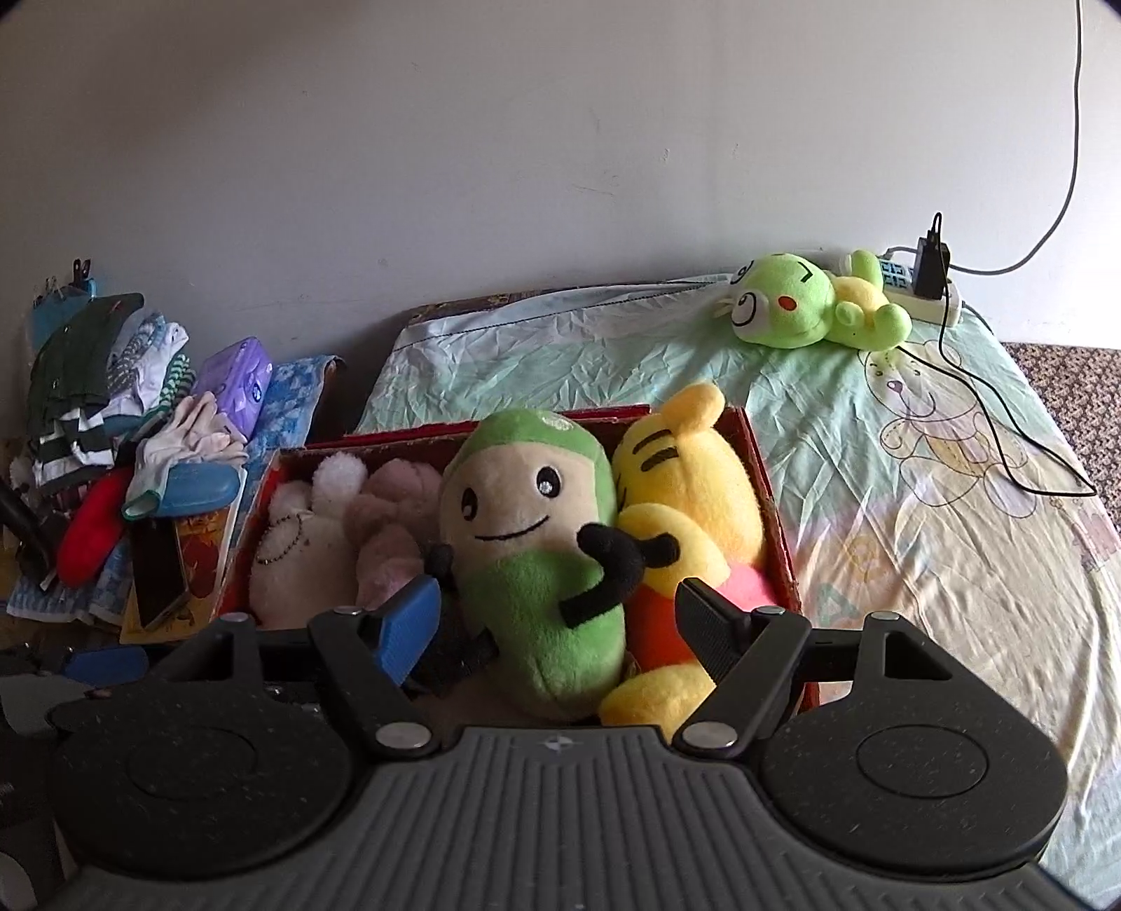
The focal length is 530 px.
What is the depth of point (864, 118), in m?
0.442
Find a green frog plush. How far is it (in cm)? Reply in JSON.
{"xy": [543, 570], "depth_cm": 17.6}
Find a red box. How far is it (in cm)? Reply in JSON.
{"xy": [434, 444], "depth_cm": 29.0}
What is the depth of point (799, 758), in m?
0.050
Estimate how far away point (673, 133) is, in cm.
49.2
